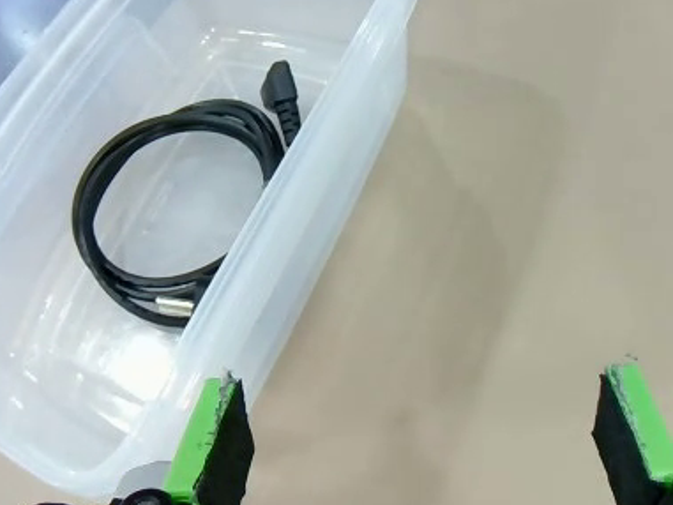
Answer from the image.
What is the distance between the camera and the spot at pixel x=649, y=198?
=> About 34.5 cm.
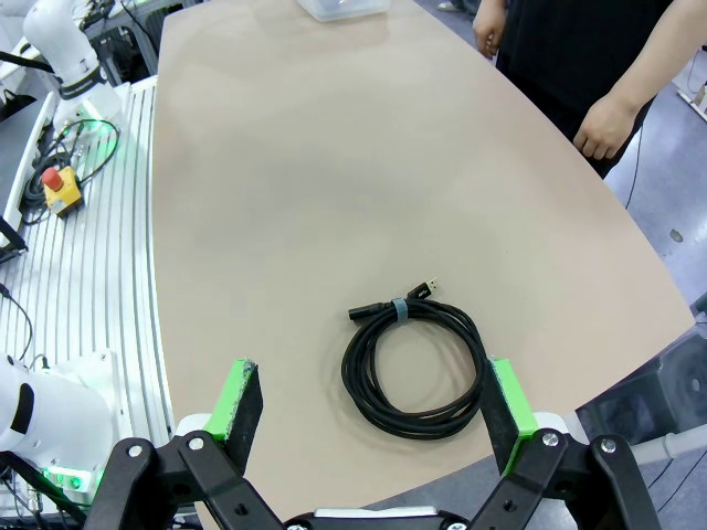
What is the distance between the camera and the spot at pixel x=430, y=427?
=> About 32.2 cm.
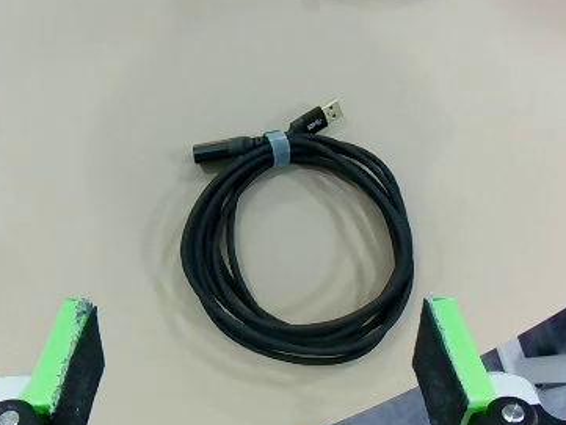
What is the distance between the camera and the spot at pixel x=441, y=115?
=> About 37.2 cm.
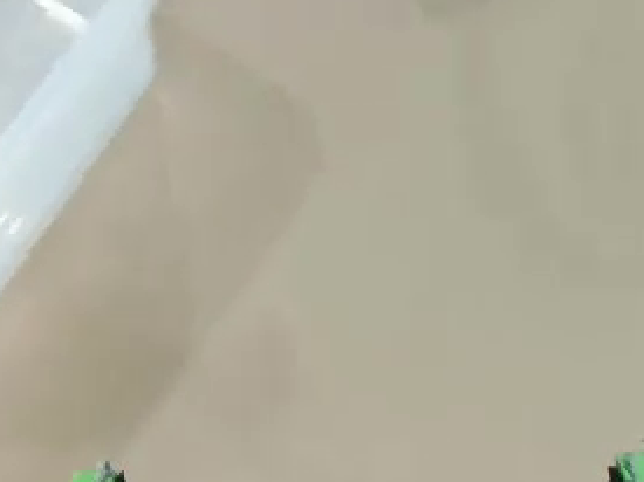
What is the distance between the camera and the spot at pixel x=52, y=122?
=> About 37.2 cm.
